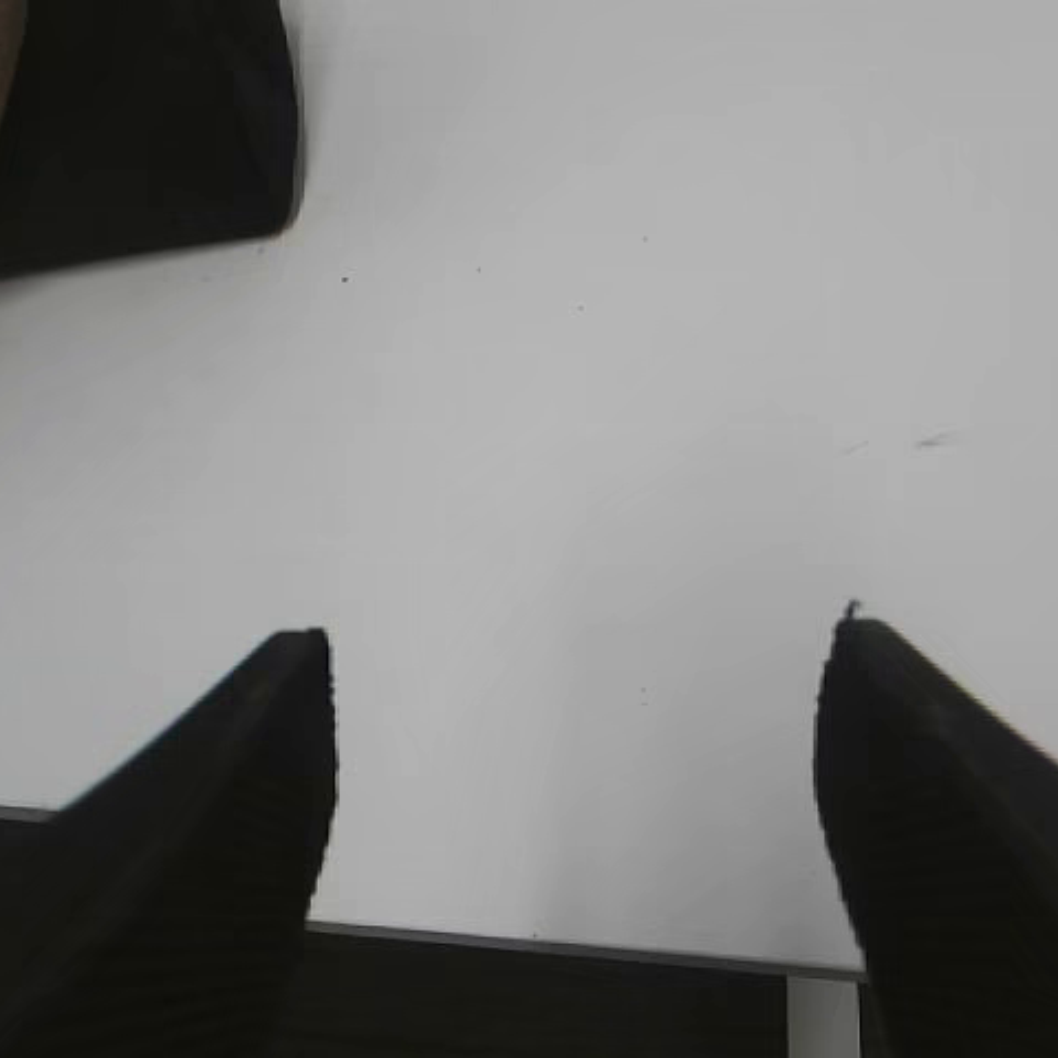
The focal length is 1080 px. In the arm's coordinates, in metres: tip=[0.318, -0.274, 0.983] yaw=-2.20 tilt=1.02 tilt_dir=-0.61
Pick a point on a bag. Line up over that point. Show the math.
Bag: pixel (126, 133)
Where the gripper would land: (595, 1003)
Error right in the image ≈ -0.166 m
Error up in the image ≈ 0.286 m
Image right, in the arm's axes = (cos(yaw), sin(yaw)) = (cos(-2.20), sin(-2.20)) = (-0.589, -0.808)
Image up, in the arm's axes = (-sin(yaw), cos(yaw)) = (0.808, -0.589)
Move = error right · image right + error up · image up = -0.166 · (-0.589, -0.808) + 0.286 · (0.808, -0.589) = (0.329, -0.034) m
New position = tip + move = (0.318, -0.274) + (0.329, -0.034) = (0.647, -0.308) m
Distance to move = √(0.329² + (-0.034)²) = 0.331 m
Lined up before the move (within 0.02 m)? 0.331 ≥ 0.02, so no
